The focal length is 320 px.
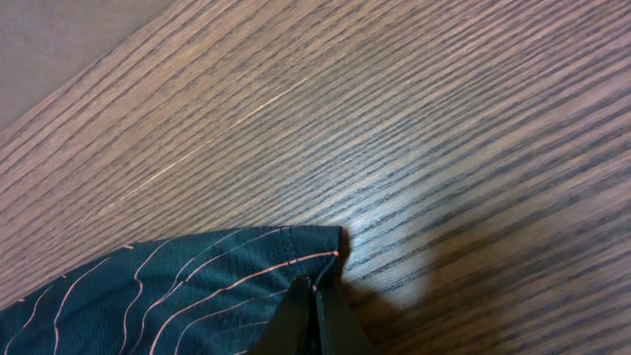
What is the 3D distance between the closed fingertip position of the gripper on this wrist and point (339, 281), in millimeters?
10

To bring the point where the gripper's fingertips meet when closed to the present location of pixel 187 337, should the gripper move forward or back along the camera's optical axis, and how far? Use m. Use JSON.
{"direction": "forward", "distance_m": 0.019}

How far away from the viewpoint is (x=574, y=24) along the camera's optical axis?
3.74 inches

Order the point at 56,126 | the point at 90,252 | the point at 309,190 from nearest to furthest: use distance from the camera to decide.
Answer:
the point at 309,190 < the point at 90,252 < the point at 56,126

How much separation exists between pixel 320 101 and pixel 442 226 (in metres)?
0.06

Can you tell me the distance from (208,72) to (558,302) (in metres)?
0.14

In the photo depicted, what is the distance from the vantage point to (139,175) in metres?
0.14

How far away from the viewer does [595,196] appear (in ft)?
0.27

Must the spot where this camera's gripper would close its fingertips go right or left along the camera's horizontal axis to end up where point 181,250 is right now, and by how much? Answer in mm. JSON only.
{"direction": "left", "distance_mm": 49}

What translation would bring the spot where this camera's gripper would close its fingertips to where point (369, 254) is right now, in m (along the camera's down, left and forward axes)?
(-0.011, -0.018, 0.004)

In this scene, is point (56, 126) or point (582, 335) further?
point (56, 126)

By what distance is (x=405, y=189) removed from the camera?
0.326 ft

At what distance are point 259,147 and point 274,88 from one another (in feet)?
0.08

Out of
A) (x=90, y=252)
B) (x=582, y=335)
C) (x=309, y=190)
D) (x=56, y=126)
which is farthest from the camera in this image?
(x=56, y=126)

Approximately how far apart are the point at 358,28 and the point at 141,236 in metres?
0.12

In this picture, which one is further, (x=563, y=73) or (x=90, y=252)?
(x=90, y=252)

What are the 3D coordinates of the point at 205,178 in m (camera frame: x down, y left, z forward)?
(0.001, 0.042, 0.125)

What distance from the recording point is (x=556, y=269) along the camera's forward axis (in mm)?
82

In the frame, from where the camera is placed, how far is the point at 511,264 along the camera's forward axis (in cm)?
8.6

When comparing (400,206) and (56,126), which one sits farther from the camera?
(56,126)

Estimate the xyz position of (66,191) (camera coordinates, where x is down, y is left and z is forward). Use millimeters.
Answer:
(7, 116, 150)

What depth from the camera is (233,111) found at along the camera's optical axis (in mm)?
129

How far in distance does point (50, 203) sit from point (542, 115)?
0.666 feet

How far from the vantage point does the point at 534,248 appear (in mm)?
85

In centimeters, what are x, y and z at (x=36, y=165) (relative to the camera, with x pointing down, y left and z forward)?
(-0.6, 14.1, 16.1)

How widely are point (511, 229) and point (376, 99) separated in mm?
57

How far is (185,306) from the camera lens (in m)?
0.12
